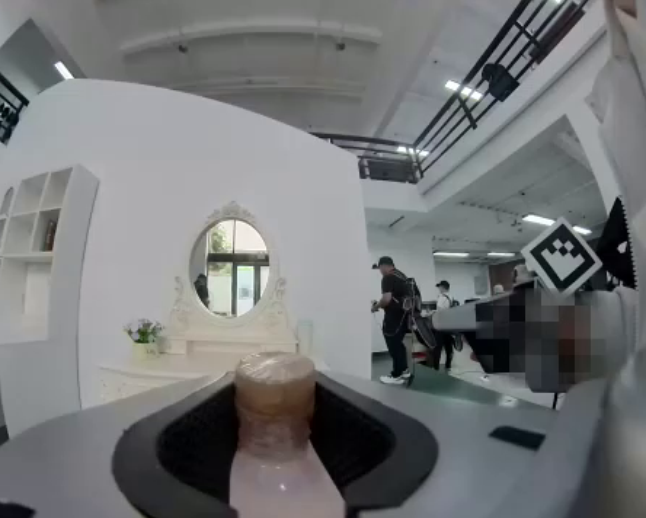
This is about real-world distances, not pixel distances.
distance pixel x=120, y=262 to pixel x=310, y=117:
5.6 m
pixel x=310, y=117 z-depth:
5.1 m
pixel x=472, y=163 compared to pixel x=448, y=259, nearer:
Pixel x=472, y=163
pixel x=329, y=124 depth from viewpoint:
5.3 m
